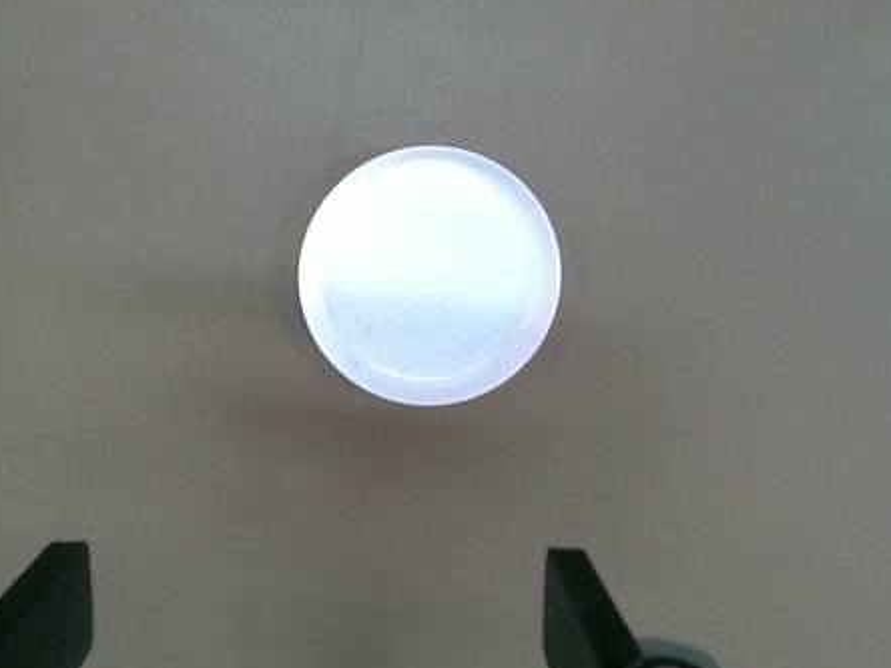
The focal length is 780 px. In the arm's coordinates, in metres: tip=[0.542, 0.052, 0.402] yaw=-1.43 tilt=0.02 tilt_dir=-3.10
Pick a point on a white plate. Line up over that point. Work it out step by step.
White plate: pixel (432, 275)
Spot straight below the gripper: (356, 294)
Error right in the picture ≈ 0.054 m
Error up in the picture ≈ 0.013 m
Picture right, in the arm's axes = (cos(yaw), sin(yaw)) = (cos(-1.43), sin(-1.43)) = (0.140, -0.990)
Picture up, in the arm's axes = (-sin(yaw), cos(yaw)) = (0.990, 0.140)
Move = error right × picture right + error up × picture up = 0.054 × (0.140, -0.990) + 0.013 × (0.990, 0.140) = (0.020, -0.052) m
Goal = tip + move = (0.542, 0.052) + (0.020, -0.052) = (0.562, 0.000) m
Length of the move = √(0.020² + (-0.052)²) = 0.056 m
Already lined up (within 0.02 m)? 0.056 ≥ 0.02, so no
